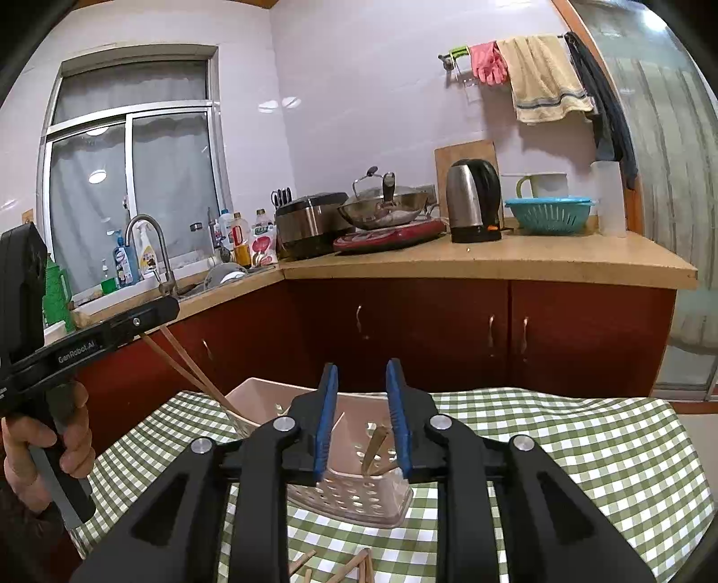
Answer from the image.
Q: What's the distance from my viewpoint to the surface at (190,216)?
A. 743 mm
B. 253 mm
C. 433 mm
D. 1273 mm
A: D
Q: Determine the distance from the surface at (190,216) to the surface at (292,260).
A. 361 mm
B. 776 mm
A: B
Q: Tell me the distance from the viewpoint to the surface at (270,221).
A. 5826 mm
B. 12787 mm
C. 2655 mm
D. 1210 mm
A: D
Q: depth from camera for the surface at (312,77)
A. 1971 mm
B. 730 mm
C. 1199 mm
A: C
Q: Between the surface at (415,229) and the surface at (292,260), which is further from where the shot was taken?
A. the surface at (415,229)
B. the surface at (292,260)
A: B
Q: How much distance separates the camera from the surface at (475,345)?
A. 561 mm
B. 2196 mm
C. 284 mm
D. 1110 mm
A: A
Q: distance camera the surface at (487,402)
A. 1193 mm
B. 223 mm
C. 682 mm
D. 390 mm
A: D
